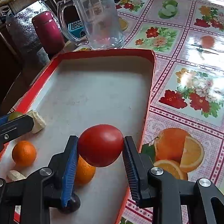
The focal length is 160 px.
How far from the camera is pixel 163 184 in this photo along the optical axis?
0.072 m

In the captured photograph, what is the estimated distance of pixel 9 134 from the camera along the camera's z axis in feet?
0.441

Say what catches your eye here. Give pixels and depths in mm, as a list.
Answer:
- large red tomato (101, 145): 110 mm
- flowered tablecloth (197, 85): 234 mm

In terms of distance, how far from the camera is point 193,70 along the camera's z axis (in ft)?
0.840

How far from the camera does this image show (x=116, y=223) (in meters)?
0.124

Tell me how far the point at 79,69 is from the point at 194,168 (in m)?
0.273

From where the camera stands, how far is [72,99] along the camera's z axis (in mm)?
274

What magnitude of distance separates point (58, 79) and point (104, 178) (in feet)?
0.740

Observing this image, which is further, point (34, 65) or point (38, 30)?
point (34, 65)

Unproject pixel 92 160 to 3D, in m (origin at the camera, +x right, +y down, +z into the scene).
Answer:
(-0.013, 0.034, 0.112)

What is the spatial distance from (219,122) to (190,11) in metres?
0.316

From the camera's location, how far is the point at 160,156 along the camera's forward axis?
18.5cm

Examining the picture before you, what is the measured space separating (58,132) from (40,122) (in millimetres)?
33

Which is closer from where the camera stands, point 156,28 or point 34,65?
point 156,28

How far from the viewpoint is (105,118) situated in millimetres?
233

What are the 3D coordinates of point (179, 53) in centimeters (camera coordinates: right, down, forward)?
(13.5, -11.1, 29.1)

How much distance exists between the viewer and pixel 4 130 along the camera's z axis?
0.430 ft

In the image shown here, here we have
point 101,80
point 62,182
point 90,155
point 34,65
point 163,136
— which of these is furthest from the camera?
point 34,65
